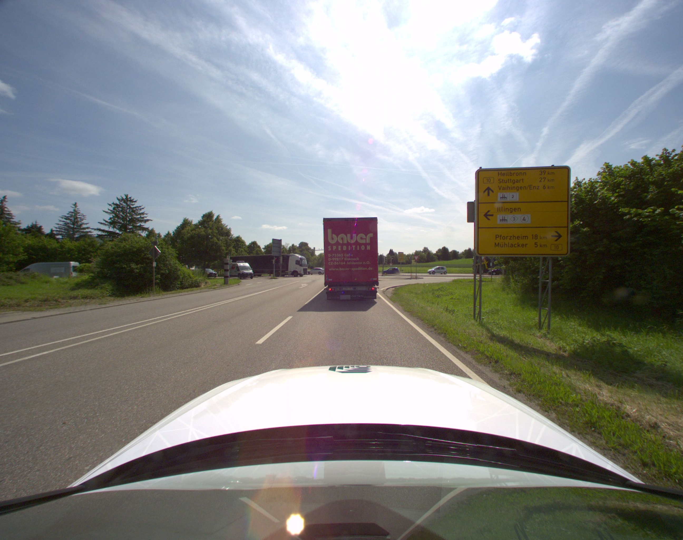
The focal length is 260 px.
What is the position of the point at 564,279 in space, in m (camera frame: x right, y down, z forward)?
(7.57, 0.37, 8.87)

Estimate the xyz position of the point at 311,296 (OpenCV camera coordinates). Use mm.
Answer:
(-1965, 1547, 14274)

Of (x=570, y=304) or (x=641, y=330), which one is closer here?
(x=641, y=330)

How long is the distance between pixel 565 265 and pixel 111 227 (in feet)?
237

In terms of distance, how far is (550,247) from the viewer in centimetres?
722

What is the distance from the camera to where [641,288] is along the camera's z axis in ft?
22.6

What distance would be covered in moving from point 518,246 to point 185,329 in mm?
9393

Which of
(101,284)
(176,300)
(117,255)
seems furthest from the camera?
(117,255)

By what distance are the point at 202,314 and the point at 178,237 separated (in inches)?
1326

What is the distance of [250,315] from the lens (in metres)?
8.46

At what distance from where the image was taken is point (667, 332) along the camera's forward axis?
19.0 feet

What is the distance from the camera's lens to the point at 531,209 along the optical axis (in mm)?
7279

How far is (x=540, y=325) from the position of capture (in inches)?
301

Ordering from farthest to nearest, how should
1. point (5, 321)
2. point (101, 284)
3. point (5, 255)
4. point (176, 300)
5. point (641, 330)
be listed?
1. point (5, 255)
2. point (101, 284)
3. point (176, 300)
4. point (5, 321)
5. point (641, 330)

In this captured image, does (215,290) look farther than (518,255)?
Yes

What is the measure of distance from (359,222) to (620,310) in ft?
31.0

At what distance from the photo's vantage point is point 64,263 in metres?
31.4

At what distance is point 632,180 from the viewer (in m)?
7.79

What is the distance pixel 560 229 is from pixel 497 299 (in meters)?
5.48

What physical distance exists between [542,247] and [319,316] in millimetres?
6877

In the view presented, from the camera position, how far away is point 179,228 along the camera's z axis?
3926 centimetres

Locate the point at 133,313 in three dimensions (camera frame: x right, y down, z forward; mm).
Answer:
(-7787, 1620, 9360)

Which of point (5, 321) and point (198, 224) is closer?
point (5, 321)
